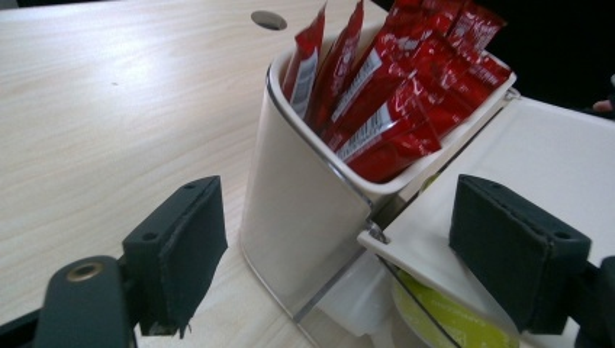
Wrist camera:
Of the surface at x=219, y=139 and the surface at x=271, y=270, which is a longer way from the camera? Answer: the surface at x=219, y=139
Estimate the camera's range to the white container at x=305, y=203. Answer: 12.6 cm
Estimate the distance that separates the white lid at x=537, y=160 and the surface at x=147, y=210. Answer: 23.6 cm
